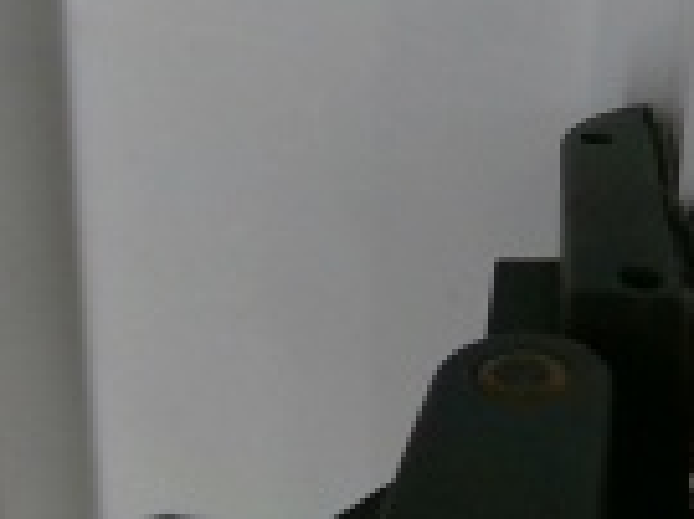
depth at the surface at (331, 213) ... 6.8 in
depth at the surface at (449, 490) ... 2.5 in
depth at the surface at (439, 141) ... 6.3 in
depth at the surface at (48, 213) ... 7.5 in
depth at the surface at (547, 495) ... 2.4 in
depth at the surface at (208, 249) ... 7.2 in
